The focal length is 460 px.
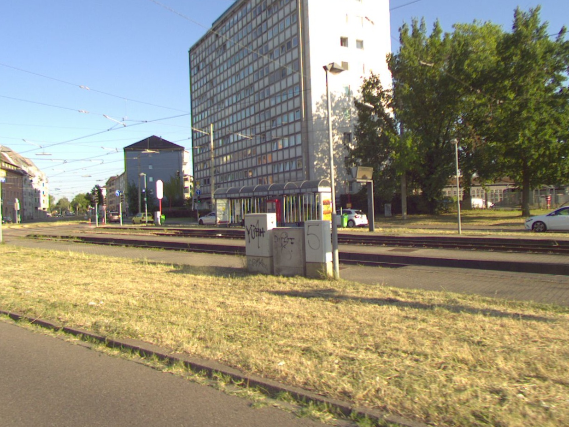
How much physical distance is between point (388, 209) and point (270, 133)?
23.1 m

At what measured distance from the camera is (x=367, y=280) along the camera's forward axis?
9954 millimetres

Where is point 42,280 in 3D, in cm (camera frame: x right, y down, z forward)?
(-541, 145, 1013)

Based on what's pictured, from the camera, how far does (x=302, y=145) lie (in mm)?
54974

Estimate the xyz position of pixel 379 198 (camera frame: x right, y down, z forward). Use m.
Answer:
(8.87, -1.37, 43.46)

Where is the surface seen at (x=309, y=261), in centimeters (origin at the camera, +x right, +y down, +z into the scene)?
(54, 100, 993)

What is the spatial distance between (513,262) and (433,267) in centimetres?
198

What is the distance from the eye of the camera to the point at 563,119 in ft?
102

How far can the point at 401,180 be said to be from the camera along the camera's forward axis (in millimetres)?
39867

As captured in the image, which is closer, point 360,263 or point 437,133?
point 360,263

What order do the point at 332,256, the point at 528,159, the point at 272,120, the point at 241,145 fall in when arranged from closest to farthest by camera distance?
the point at 332,256 < the point at 528,159 < the point at 272,120 < the point at 241,145

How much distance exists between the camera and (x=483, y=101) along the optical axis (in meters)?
41.6

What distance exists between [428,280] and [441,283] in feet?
1.59

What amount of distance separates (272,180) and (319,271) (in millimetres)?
52013

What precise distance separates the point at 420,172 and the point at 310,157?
17.4m

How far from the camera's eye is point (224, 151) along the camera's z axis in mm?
74037

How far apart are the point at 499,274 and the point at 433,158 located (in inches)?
1248

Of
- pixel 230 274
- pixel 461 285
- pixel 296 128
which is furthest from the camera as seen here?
pixel 296 128

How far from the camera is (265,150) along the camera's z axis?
206 ft

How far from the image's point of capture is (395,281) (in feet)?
31.4

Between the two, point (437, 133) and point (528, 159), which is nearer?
point (528, 159)

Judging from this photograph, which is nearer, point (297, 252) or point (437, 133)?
point (297, 252)

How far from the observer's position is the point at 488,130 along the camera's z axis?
108 ft
